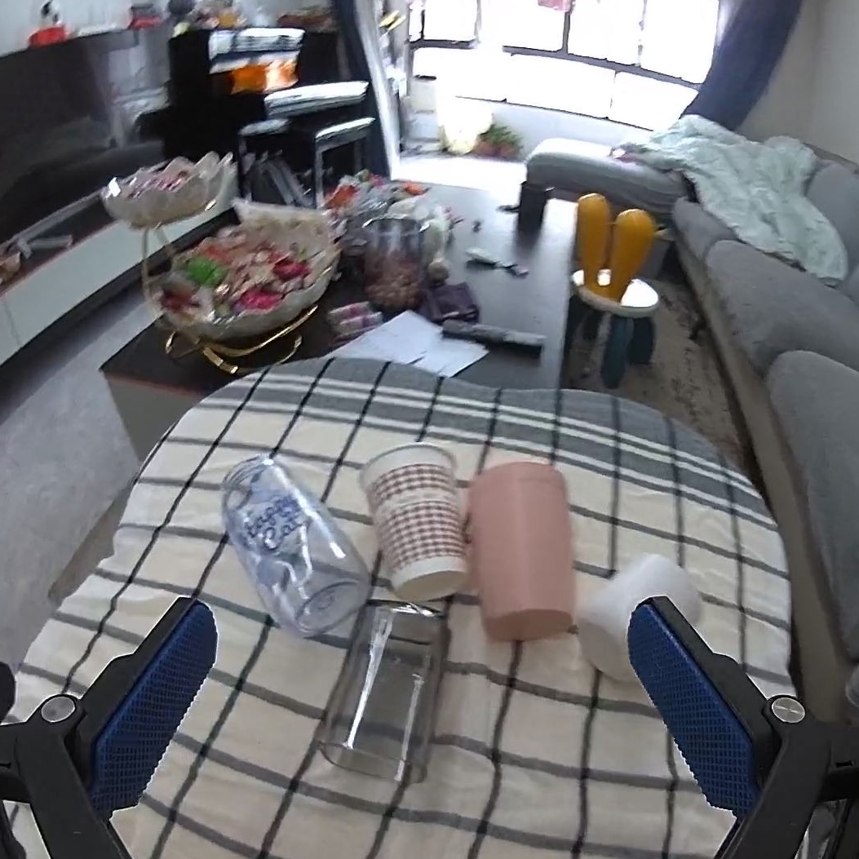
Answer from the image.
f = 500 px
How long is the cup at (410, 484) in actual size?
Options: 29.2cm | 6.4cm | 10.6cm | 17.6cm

10.6cm

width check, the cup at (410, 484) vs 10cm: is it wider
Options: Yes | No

No

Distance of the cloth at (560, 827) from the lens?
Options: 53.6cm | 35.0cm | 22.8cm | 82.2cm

22.8cm

